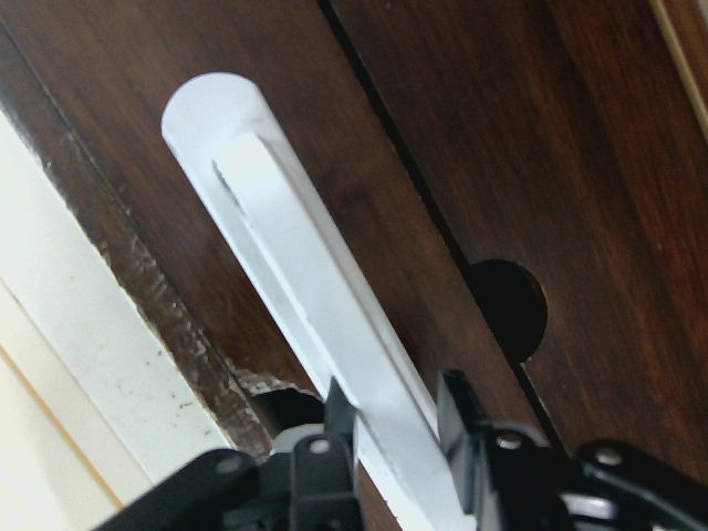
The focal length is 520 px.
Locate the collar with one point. not visible
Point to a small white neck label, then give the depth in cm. not in this picture
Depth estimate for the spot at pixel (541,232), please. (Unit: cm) about 17.3 cm
